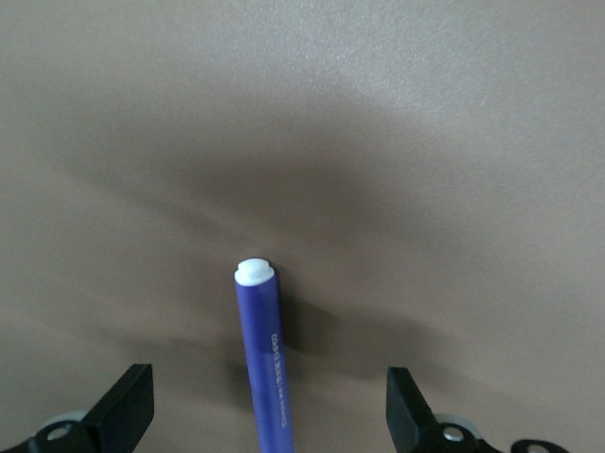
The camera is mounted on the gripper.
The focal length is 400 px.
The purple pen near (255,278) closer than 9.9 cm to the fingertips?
Yes
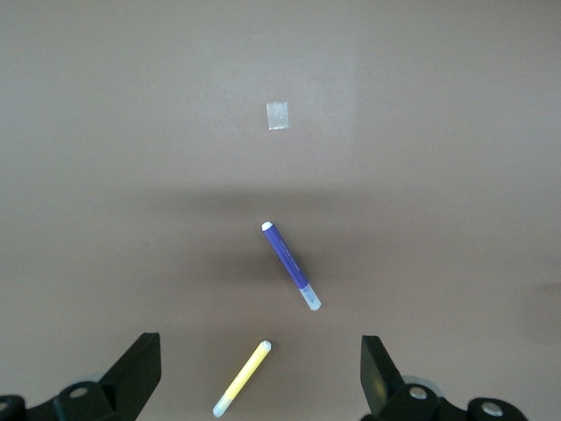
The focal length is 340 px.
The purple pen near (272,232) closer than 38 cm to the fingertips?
Yes
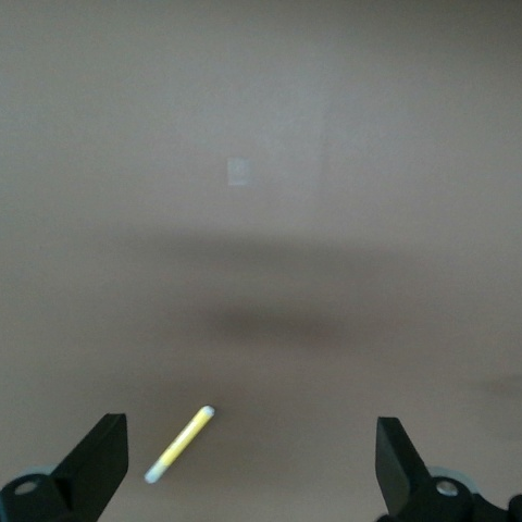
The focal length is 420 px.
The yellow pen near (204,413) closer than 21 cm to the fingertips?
No
